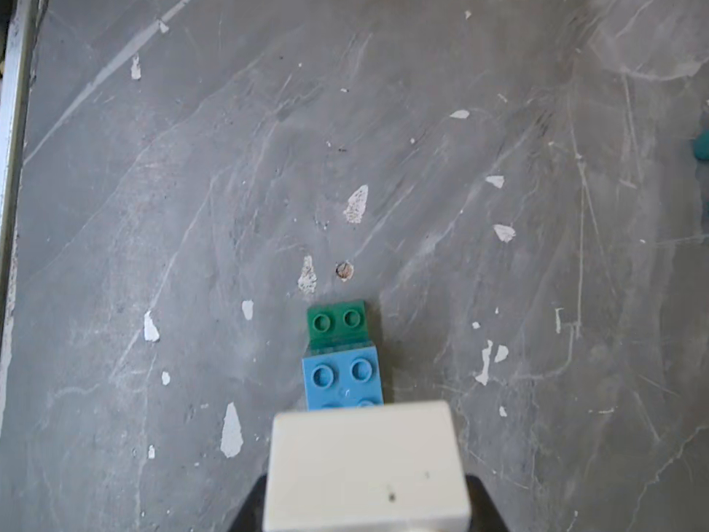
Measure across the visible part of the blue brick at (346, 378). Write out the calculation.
Actual span ≈ 3.7 cm
Opposite edges: (304, 384), (379, 374)
Span in pixels = √((379 - 304)² + (384 - 374)²) = 76 px
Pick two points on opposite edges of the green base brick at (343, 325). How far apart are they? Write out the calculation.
Actual span ≈ 3.2 cm
Opposite edges: (308, 331), (366, 322)
Span in pixels = √((366 - 308)² + (331 - 322)²) = 59 px
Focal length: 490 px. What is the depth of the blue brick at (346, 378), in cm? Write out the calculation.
Depth = focal length × actual span / span in pixels = 490 × 3.7 / 76 = 23.9 cm
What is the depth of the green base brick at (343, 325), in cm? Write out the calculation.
Depth = focal length × actual span / span in pixels = 490 × 3.2 / 59 = 26.6 cm
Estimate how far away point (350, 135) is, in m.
0.300
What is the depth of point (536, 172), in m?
0.305
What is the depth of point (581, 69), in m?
0.315
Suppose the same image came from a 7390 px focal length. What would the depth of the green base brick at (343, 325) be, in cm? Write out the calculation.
Depth = focal length × actual span / span in pixels = 7390 × 3.2 / 59 = 400.8 cm
